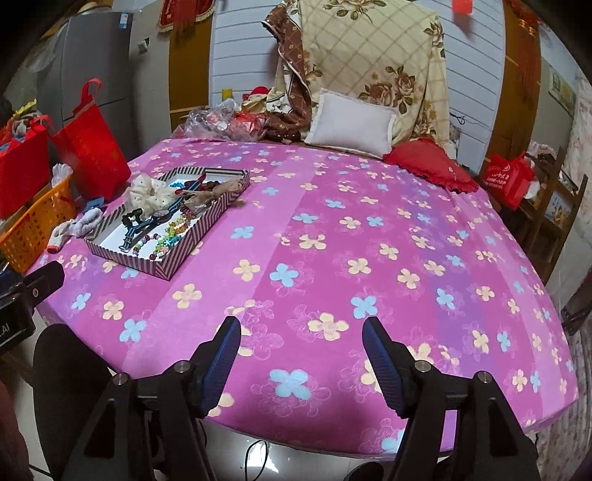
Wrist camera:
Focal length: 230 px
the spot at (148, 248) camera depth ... 328mm
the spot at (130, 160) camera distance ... 1156mm
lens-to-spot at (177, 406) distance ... 54mm
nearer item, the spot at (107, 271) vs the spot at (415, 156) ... The spot at (107, 271)
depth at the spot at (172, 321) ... 243mm
